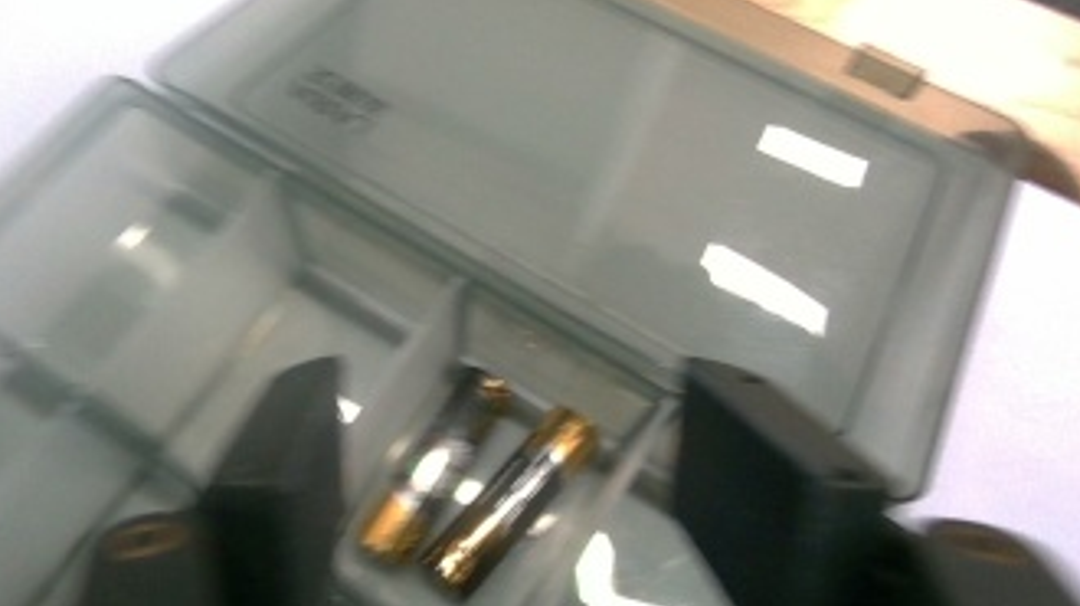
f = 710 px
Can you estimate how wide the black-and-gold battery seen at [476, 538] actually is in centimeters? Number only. 1.3
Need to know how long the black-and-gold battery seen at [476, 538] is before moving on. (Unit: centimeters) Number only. 5.1
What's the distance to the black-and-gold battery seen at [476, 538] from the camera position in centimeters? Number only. 15.8
